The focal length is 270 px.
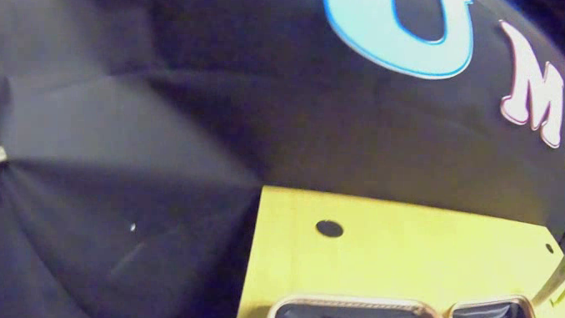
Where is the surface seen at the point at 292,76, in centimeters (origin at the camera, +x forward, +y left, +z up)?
(40.0, -2.0, 14.5)

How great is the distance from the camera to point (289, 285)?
320 mm

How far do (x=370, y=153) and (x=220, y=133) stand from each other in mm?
272

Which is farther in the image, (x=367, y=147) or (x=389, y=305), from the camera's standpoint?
(x=367, y=147)

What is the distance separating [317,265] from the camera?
0.362 metres

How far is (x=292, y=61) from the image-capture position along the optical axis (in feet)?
1.259

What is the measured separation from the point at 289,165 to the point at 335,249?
0.199 meters

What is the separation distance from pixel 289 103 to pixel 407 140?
0.223 meters

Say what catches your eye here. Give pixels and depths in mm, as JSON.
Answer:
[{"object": "wooden bench", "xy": [417, 255], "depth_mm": 416}]

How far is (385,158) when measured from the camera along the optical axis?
19.18 inches

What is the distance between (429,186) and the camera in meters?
0.520

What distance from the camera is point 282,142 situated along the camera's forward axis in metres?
0.483

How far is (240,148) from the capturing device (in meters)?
0.491

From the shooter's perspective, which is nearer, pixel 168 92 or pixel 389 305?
pixel 389 305

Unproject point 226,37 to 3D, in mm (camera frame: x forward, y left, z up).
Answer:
(363, 69, 211)

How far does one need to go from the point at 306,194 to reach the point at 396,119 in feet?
0.814

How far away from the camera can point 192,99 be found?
1.359 ft
